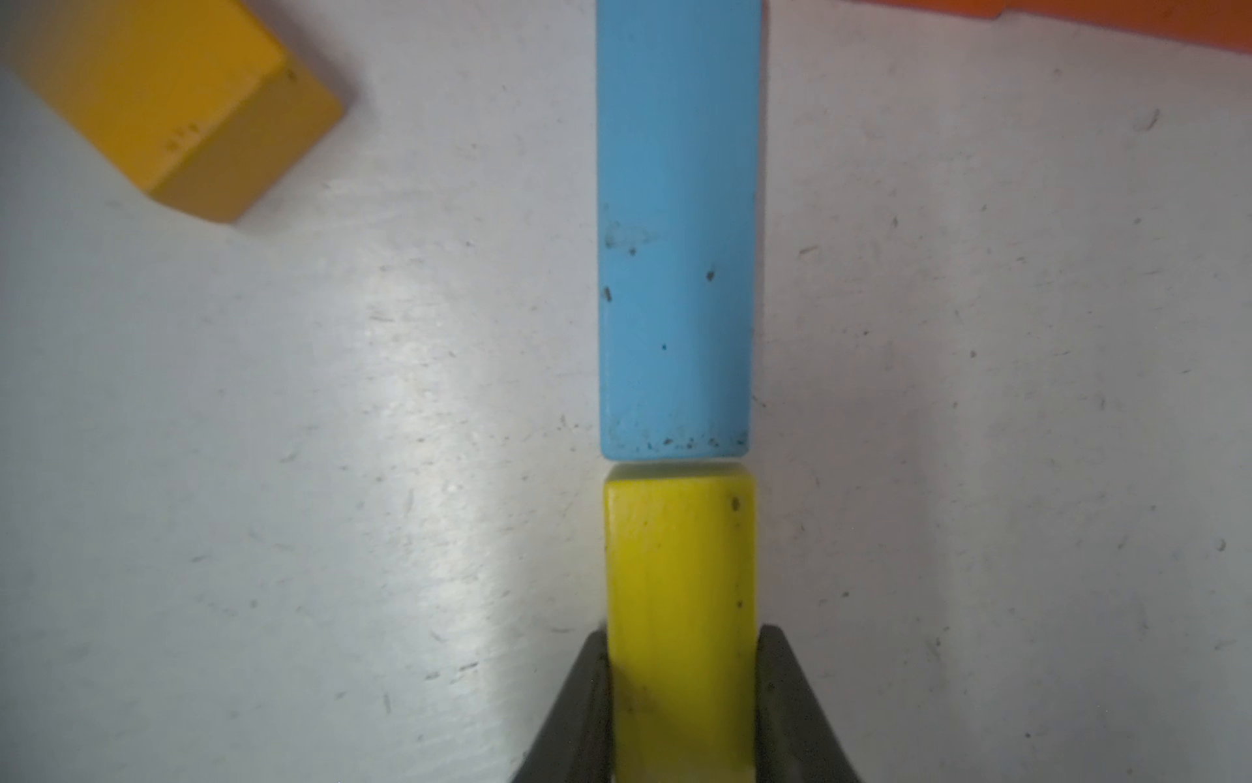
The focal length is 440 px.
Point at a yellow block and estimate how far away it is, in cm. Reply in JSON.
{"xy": [679, 575], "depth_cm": 7.6}
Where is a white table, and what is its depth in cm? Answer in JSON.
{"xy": [272, 474], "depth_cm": 8.2}
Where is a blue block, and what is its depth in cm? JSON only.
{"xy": [676, 230], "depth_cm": 7.9}
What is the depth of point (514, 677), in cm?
9.4
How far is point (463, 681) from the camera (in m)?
0.092
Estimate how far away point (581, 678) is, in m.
0.079
